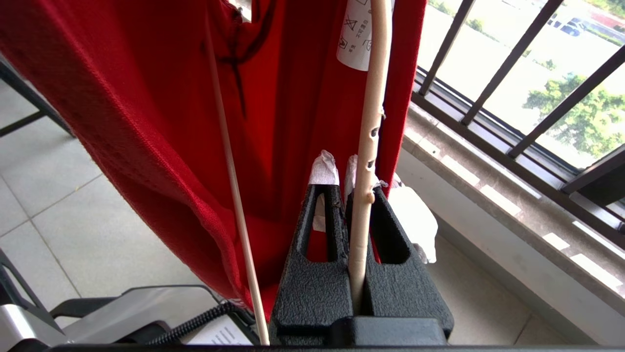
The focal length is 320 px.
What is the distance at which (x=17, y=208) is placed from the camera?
94.3 cm

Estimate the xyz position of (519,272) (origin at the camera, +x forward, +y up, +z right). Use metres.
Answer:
(0.823, -0.250, 0.537)

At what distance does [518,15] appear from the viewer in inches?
22.77

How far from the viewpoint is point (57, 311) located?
61.5 cm

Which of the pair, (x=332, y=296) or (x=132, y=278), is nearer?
(x=332, y=296)

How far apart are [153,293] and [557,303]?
956mm

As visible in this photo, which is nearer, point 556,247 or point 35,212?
point 556,247

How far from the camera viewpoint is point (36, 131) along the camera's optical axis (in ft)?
3.535

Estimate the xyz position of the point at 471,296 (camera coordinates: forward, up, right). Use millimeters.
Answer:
(893, -339, 446)

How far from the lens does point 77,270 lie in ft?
2.845

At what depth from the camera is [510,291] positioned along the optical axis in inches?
35.13

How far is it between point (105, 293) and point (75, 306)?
24.3 cm

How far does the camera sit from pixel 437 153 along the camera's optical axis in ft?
2.596

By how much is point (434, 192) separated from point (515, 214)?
20.1 cm

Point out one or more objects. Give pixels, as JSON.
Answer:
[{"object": "hanger", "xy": [368, 107]}, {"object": "shirt", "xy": [147, 98]}]

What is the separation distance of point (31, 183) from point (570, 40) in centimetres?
142.9

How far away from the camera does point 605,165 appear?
0.603m

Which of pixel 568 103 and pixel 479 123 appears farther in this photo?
pixel 479 123
